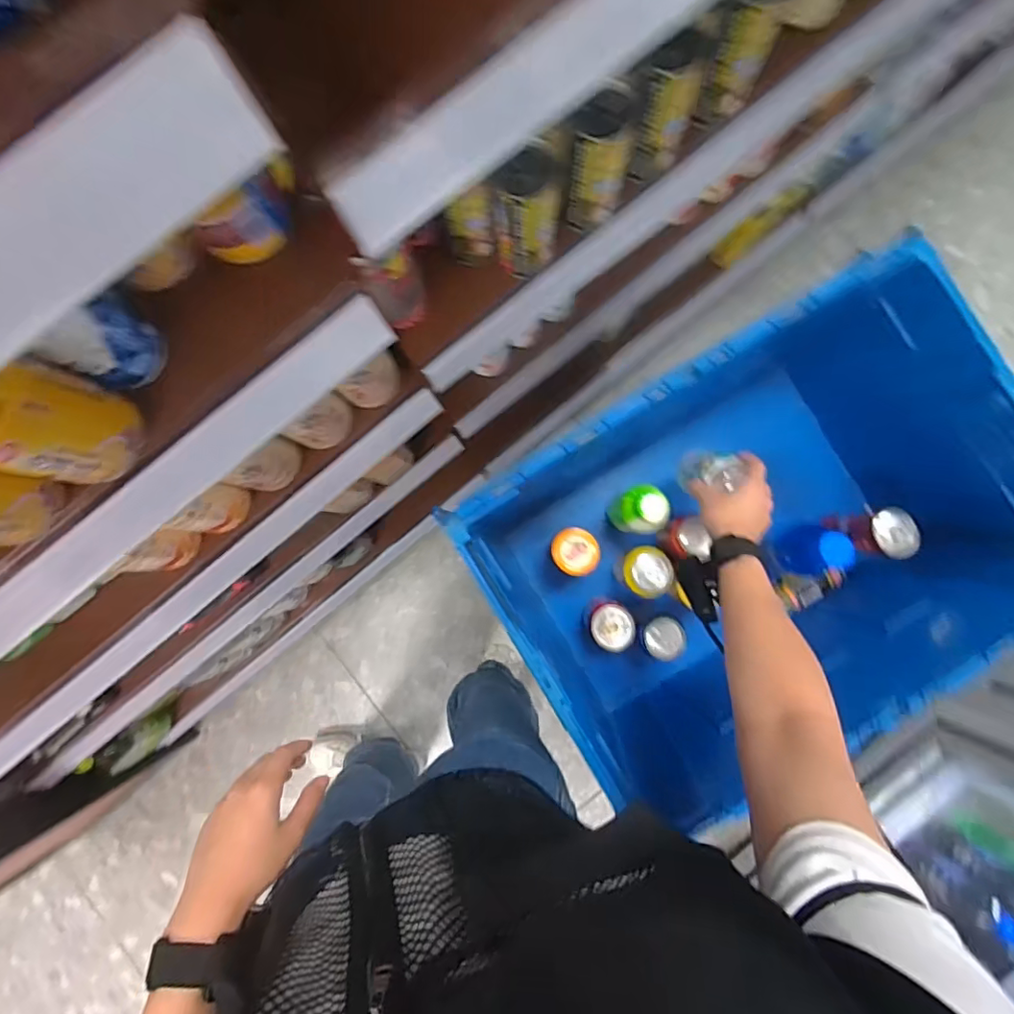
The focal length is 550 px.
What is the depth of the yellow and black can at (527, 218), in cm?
50.3
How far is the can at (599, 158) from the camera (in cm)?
50.3
